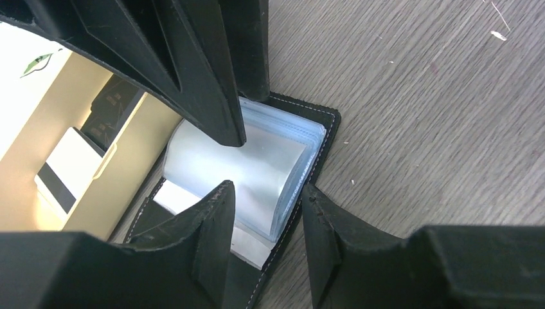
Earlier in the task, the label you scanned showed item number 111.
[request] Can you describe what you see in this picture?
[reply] Black gripper fingers are close to a black stitched holder with a clear plastic sleeve and white pieces on a grey wood-grain surface, beside a tan-edged box with black and white items in it.
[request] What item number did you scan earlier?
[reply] Item number 111.
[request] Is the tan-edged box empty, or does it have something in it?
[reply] It has black and white items in it.
[request] Compute the depth of the tan tray at (39, 129) in camera coordinates. (Unit: inches)
[reply] approximately 8.6 inches
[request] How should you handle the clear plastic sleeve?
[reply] Grip it gently by its edge so the thin plastic doesn't crease or tear.
